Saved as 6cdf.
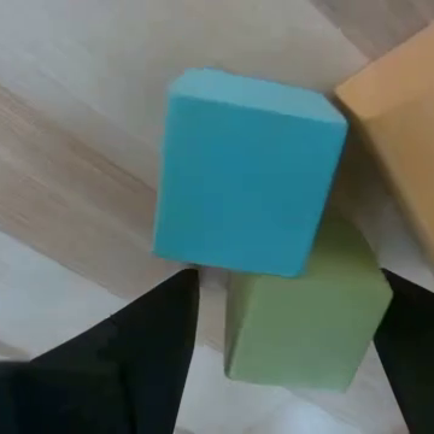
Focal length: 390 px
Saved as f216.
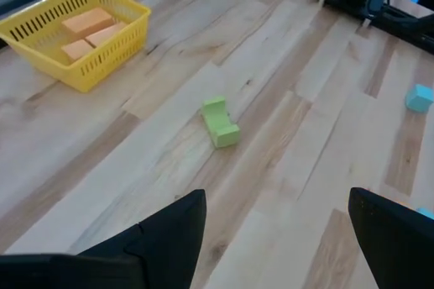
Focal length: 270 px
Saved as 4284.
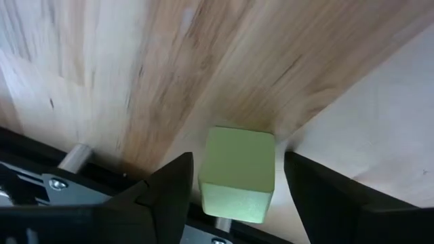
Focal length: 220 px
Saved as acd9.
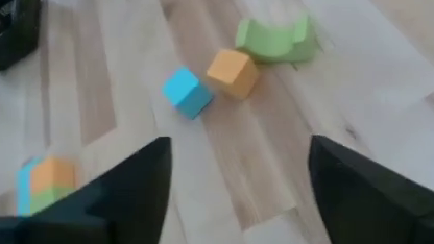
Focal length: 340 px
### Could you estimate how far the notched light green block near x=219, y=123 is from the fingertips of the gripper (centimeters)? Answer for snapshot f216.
25.7

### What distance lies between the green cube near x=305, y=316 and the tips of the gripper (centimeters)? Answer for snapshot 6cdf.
2.9

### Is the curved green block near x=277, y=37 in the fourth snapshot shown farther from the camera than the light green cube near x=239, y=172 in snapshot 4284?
Yes.

